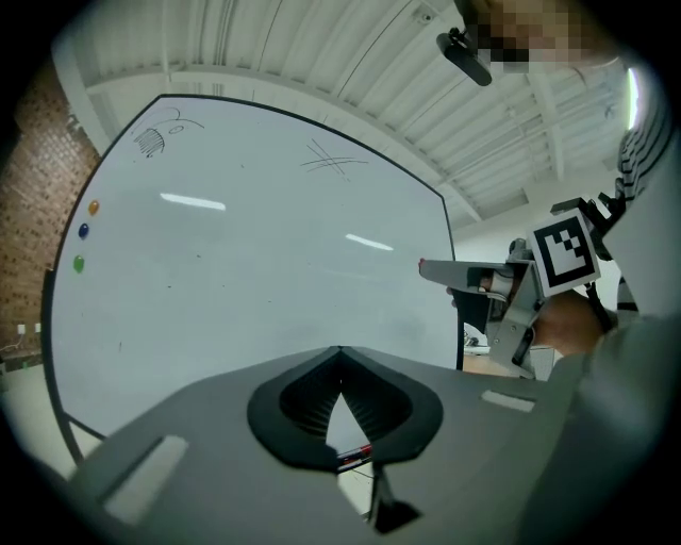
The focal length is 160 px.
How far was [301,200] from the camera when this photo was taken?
325 millimetres

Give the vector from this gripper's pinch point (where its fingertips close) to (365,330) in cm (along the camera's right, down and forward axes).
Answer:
(4.5, 7.7, 22.6)

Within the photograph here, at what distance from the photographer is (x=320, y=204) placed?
345 millimetres

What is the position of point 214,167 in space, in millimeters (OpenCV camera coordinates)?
(-260, -212, 244)

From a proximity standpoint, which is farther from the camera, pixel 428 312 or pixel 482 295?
pixel 428 312

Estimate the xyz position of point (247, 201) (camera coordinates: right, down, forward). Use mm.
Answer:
(-180, -133, 269)

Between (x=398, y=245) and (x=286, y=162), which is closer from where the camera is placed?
(x=286, y=162)

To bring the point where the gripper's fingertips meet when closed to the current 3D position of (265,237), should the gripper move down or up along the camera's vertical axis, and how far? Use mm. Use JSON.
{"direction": "up", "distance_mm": 114}

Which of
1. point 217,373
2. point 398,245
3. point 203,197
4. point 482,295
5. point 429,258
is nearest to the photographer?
point 482,295

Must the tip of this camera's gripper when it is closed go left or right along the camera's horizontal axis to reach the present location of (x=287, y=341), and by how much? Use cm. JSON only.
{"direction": "left", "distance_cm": 10.1}

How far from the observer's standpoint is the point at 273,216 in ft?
0.952

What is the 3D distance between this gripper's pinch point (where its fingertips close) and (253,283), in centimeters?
21.4

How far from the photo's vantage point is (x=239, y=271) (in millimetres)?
245

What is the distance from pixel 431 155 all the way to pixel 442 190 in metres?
0.681

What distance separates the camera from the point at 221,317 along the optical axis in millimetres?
218

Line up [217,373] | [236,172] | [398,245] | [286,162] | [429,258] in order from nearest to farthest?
[217,373] → [236,172] → [286,162] → [398,245] → [429,258]

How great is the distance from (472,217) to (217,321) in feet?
14.074

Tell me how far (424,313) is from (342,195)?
0.406m

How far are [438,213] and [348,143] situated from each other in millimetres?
475

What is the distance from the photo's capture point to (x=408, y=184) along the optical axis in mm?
545

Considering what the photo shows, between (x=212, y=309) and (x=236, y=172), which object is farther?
(x=236, y=172)

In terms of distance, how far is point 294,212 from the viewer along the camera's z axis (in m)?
0.312

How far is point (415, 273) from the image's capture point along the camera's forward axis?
1.492 ft

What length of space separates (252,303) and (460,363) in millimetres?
745

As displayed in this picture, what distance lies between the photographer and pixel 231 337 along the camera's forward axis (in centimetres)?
21.8

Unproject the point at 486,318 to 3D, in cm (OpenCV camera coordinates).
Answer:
(17.3, 5.7, 14.8)

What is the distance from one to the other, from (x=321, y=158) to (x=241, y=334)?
0.445 metres
